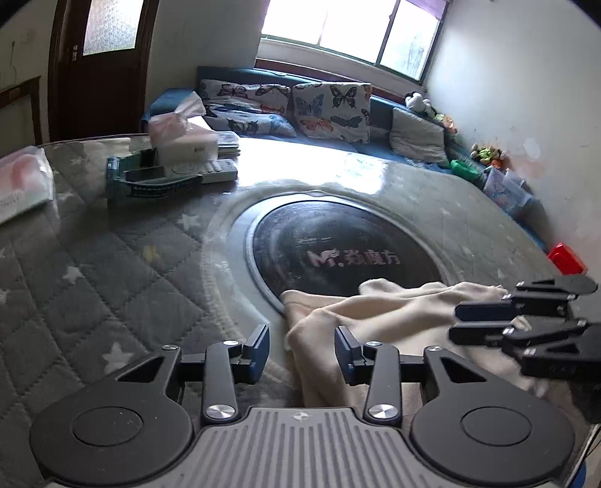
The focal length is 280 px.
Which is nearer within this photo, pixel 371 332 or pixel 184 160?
pixel 371 332

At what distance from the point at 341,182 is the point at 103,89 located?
7.281 feet

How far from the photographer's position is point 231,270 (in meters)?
0.245

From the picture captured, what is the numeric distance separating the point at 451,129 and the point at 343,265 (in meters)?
2.849

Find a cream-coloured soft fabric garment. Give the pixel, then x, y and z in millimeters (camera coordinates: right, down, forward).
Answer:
[379, 319], at (59, 42, 205)

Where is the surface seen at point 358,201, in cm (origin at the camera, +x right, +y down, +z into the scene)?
(8.6, -9.6, 41.2)

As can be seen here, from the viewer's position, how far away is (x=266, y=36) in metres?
1.982

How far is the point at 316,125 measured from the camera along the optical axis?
1.777 metres

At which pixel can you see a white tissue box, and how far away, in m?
[183,140], 0.323 m

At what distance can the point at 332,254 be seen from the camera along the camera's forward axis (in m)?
0.300

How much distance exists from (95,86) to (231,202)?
223.0cm

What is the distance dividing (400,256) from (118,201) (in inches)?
13.78

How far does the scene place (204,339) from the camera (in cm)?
18.5

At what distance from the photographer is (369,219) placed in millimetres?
381

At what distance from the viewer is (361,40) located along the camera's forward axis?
2234mm

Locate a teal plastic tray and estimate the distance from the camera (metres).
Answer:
(150, 184), 0.274 metres

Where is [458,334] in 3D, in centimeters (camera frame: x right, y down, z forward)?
(12.0, 5.4, 18.6)

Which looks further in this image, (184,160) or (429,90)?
(429,90)

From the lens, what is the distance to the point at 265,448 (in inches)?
1.85

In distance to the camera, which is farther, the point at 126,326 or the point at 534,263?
the point at 534,263
